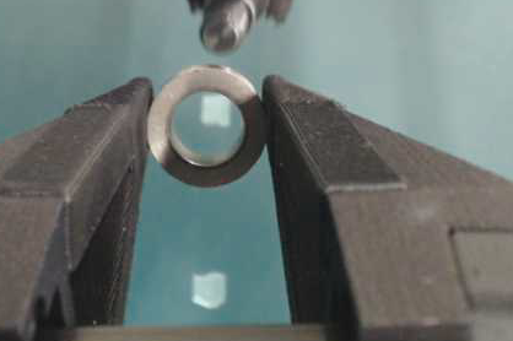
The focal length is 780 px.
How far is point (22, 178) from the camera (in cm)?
9.1
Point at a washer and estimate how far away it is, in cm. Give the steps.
Location: (206, 173)
Edges: (206, 65), (206, 187)
Size in the image = 187 − 65 = 122 px
True size ≈ 2.5 cm
Depth = focal length × true size ÷ size in the image = 780 × 2.5 ÷ 122 = 16.0 cm
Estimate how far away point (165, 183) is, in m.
0.308
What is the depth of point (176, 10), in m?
0.362
